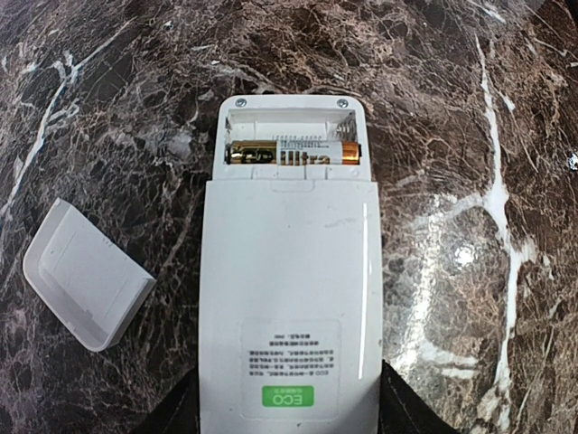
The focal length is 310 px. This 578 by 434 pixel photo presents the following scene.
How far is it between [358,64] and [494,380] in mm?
146

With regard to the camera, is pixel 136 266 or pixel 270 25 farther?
pixel 270 25

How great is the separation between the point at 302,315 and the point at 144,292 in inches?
2.21

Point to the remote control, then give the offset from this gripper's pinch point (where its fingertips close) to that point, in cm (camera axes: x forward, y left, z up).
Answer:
[289, 298], offset (-0.7, 0.0, 3.1)

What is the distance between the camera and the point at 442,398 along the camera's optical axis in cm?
9.2

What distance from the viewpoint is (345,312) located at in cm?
8.3

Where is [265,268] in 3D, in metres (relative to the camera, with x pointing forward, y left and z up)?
(0.088, 0.004, -0.014)

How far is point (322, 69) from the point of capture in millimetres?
124

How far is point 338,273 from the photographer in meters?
0.09

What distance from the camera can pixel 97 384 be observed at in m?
0.10

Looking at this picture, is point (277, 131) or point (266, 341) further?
point (277, 131)

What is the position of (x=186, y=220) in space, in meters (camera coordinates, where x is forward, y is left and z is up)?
(0.110, 0.035, -0.001)

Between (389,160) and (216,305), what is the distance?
82 mm

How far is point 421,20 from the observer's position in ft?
0.43

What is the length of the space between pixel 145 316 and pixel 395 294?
90 millimetres

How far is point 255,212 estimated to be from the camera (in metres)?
0.09

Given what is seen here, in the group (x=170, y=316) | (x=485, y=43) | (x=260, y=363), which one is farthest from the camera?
(x=485, y=43)

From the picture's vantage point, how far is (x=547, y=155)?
113 mm
